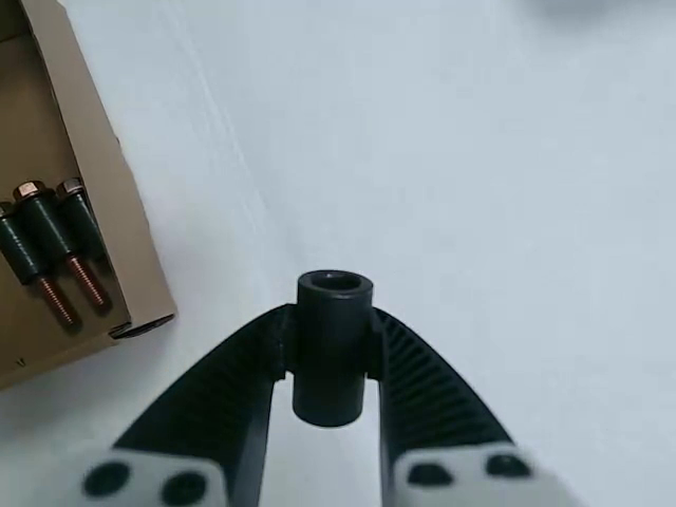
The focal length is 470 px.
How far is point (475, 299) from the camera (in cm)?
24.8
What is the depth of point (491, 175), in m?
0.248
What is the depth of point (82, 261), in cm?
25.2
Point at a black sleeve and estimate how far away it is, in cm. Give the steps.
Location: (332, 295)
Edge pixels: (333, 426), (342, 270)
Span in the image = √((342 - 333)² + (426 - 270)²) = 156 px
Actual span ≈ 4.4 cm
Depth = focal length × actual span / span in the image = 470 × 4.4 / 156 = 13.3 cm
